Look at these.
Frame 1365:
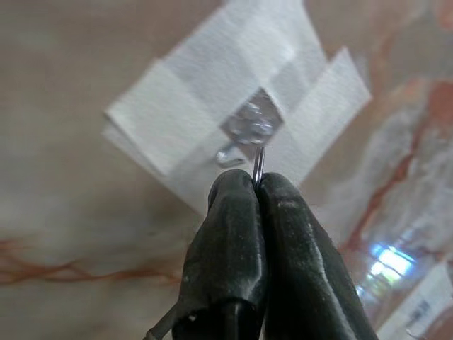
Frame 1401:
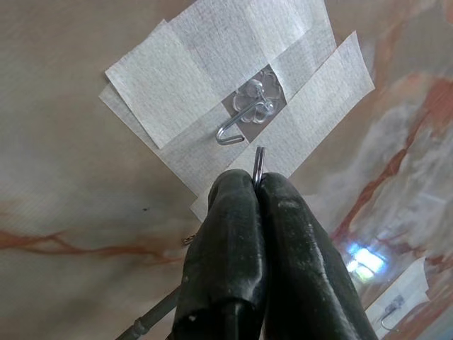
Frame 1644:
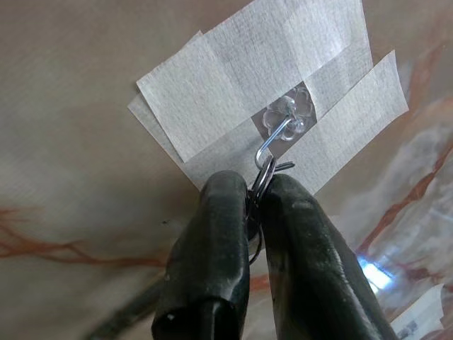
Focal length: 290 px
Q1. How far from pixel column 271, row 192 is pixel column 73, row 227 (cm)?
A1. 7 centimetres.

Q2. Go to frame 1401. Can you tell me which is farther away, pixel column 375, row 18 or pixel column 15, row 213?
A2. Pixel column 375, row 18.

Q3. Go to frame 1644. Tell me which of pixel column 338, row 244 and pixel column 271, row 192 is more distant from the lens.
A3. Pixel column 271, row 192.

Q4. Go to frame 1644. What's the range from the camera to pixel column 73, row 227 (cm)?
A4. 10 centimetres.

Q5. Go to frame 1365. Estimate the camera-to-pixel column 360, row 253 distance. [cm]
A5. 20 centimetres.

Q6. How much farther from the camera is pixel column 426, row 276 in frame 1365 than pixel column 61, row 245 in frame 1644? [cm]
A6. 16 centimetres.

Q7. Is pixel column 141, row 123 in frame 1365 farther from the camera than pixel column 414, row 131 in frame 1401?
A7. No.

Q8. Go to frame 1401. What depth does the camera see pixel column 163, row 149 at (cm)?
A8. 11 centimetres.

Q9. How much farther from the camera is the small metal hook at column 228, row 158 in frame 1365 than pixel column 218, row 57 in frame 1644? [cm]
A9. 3 centimetres.

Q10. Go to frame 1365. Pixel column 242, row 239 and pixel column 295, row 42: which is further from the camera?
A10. Pixel column 295, row 42.

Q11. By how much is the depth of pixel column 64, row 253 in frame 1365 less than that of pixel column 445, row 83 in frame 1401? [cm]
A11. 6 centimetres.

